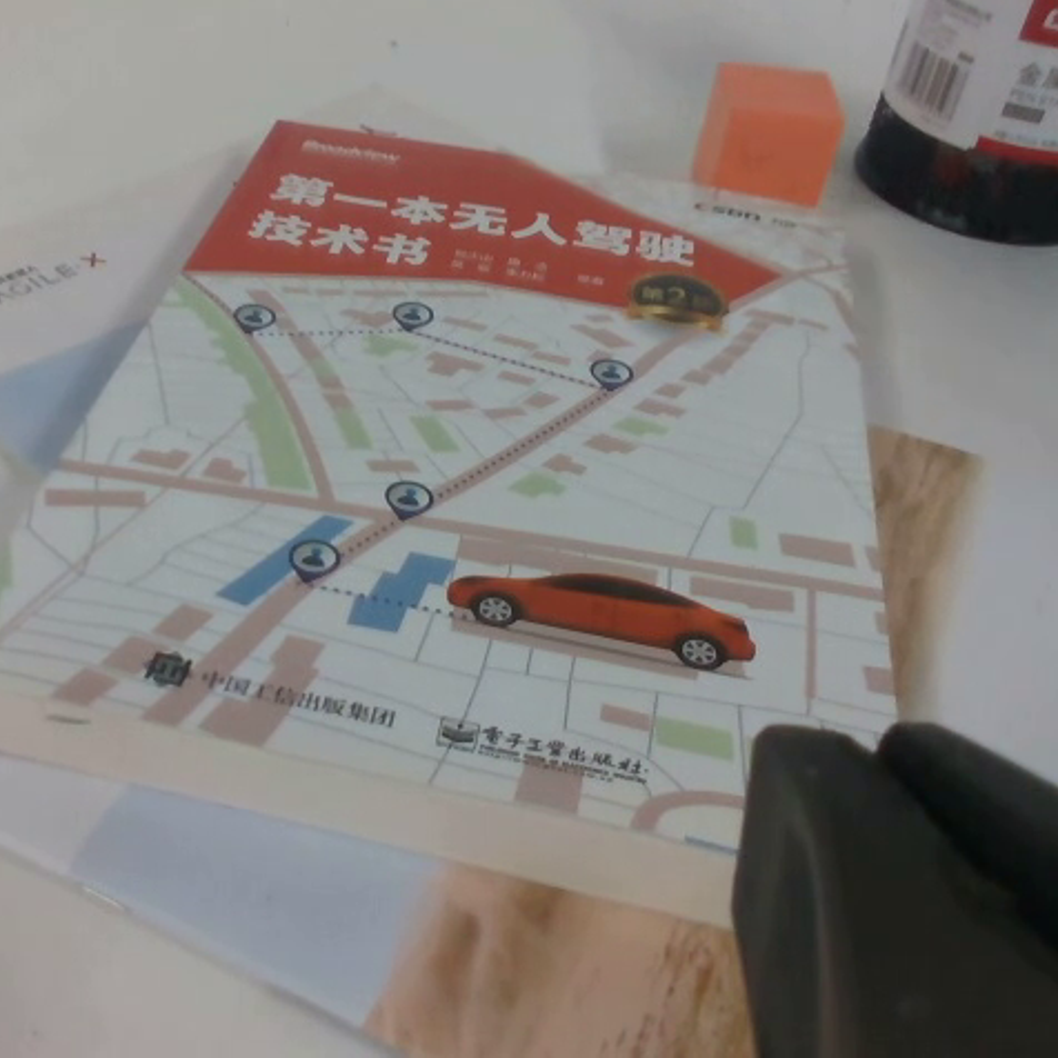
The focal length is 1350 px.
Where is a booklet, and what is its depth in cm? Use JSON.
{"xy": [452, 530], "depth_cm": 30.4}
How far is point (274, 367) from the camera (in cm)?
35.3
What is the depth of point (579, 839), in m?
0.24
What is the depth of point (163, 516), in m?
0.30
